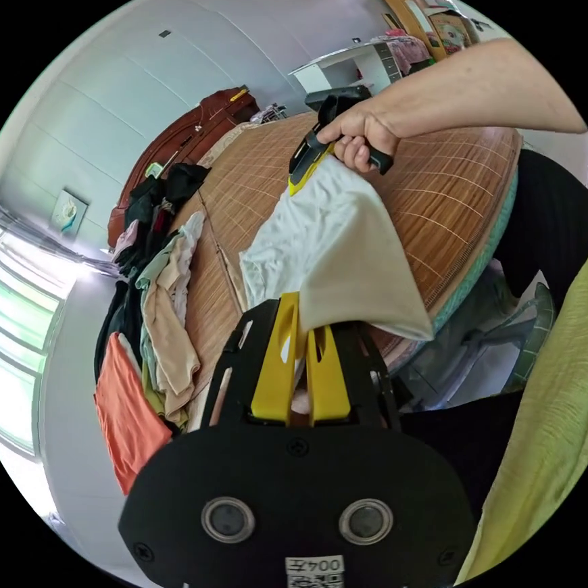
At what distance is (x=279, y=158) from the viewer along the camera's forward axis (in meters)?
0.784

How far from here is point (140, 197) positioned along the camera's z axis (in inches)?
57.85

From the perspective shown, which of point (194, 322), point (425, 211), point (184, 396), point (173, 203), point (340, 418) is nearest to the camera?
point (340, 418)

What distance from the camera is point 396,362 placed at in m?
0.257

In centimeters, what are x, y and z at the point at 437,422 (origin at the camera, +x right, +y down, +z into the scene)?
(20.4, 18.1, 18.8)

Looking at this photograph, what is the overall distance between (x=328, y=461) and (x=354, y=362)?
0.043 metres

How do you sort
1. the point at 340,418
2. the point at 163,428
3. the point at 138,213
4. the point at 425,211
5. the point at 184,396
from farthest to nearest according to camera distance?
1. the point at 138,213
2. the point at 184,396
3. the point at 163,428
4. the point at 425,211
5. the point at 340,418

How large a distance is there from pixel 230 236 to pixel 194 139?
2166 millimetres

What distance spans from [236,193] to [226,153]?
1.298 metres

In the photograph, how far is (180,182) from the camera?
1.568 metres

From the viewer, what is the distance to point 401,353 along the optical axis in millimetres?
252

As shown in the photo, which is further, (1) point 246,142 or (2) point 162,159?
(2) point 162,159

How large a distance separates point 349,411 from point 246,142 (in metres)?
1.954

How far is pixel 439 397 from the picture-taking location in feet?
2.155

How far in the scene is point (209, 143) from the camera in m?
1.783

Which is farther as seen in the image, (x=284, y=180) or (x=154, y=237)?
(x=154, y=237)

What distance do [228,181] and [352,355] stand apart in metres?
1.316

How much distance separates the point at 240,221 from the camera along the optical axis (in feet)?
2.311

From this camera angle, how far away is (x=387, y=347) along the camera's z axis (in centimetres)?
25.0

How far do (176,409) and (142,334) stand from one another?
11.24 inches

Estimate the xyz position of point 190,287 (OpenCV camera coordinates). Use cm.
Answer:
(-43.7, -2.9, 74.9)

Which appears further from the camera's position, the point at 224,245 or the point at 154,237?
the point at 154,237

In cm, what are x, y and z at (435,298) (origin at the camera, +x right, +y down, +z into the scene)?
(20.9, 0.5, 23.9)
